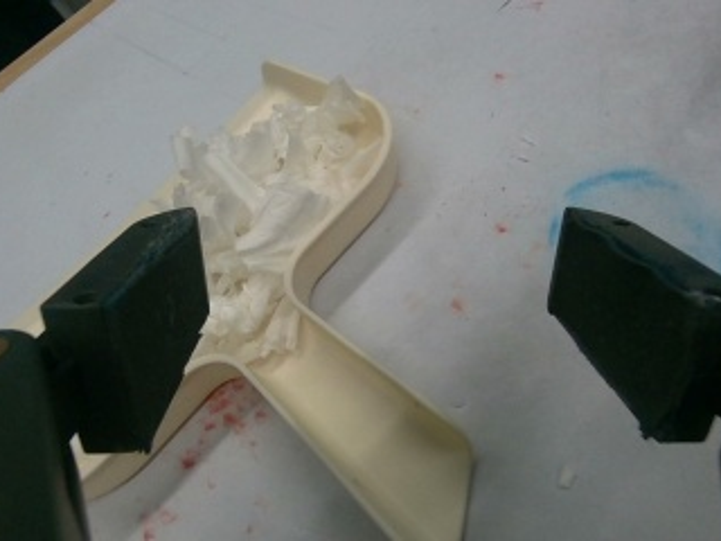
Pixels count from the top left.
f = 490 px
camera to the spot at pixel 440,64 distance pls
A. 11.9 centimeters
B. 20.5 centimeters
B. 20.5 centimeters

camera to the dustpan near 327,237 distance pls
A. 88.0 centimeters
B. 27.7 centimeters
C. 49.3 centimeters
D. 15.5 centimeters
D. 15.5 centimeters

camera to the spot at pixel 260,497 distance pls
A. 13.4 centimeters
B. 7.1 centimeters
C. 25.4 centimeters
A. 13.4 centimeters

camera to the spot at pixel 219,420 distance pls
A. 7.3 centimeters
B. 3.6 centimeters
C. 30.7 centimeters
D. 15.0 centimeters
D. 15.0 centimeters

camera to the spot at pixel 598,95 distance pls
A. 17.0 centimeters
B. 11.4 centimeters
A. 17.0 centimeters

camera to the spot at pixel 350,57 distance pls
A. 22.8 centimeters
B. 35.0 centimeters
A. 22.8 centimeters

